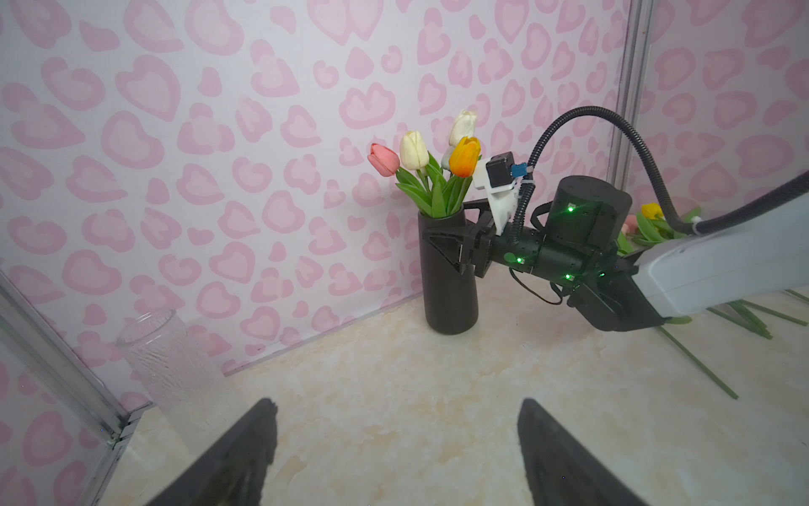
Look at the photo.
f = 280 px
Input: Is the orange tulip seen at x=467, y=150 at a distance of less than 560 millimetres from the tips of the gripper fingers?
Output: yes
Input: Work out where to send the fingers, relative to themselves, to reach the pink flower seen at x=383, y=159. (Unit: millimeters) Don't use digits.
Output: nine millimetres left, twenty-two millimetres up, three hundred thirty-five millimetres forward
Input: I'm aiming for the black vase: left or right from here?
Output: right
